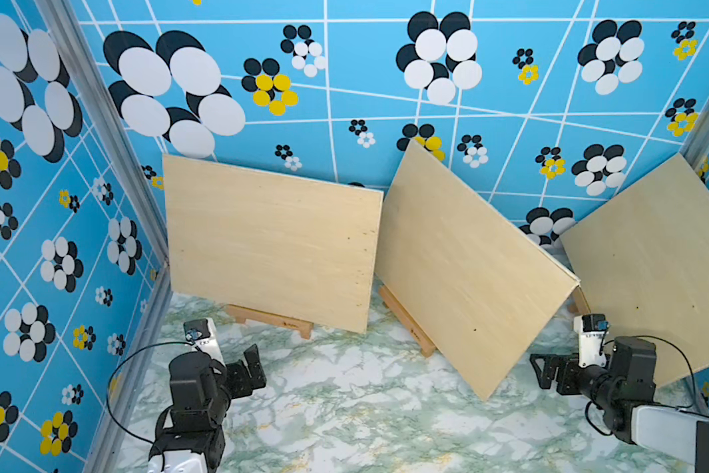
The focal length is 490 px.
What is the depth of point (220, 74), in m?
0.928
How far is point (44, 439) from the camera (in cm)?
82.7
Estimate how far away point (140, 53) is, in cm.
88.5
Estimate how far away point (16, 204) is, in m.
0.755
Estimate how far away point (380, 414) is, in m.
0.960
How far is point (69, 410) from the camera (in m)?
0.891
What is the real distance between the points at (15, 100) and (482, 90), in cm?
79.9
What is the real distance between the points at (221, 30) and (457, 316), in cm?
67.5
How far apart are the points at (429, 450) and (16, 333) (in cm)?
71.3
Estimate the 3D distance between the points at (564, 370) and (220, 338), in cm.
70.5
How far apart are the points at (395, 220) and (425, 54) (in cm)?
31.5
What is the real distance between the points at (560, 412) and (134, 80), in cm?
103.7
